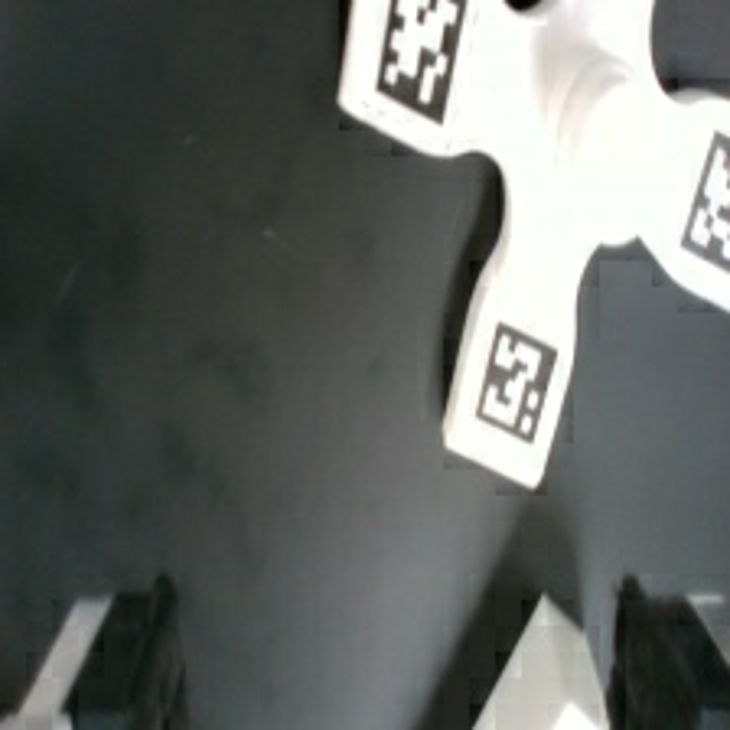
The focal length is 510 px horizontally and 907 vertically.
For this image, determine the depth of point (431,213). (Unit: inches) The range from the camera to point (431,213) is 6.4 in.
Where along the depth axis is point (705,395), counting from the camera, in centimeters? Along the camera's viewing axis, point (705,395) is 17.4 cm out.
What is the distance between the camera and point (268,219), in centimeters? The z-distance from the camera to point (268,219) is 16.2 cm.
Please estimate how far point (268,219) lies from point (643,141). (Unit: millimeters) The estimated distance from point (643,141) to point (268,219) is 104 mm.
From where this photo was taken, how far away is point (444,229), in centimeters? From the viewpoint of this photo, point (444,229) is 16.3 cm away.
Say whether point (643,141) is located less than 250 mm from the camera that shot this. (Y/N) Y.
